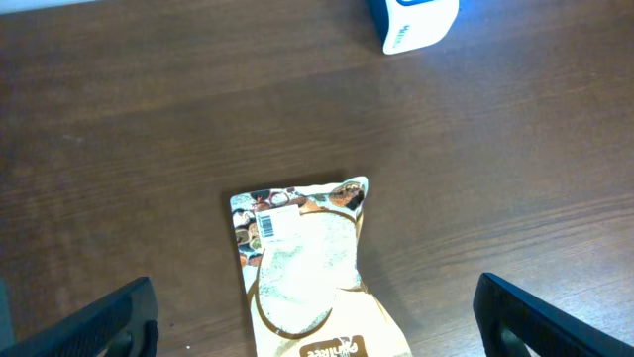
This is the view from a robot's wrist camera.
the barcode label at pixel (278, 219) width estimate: 1.8 in.
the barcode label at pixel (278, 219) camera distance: 14.1 in.
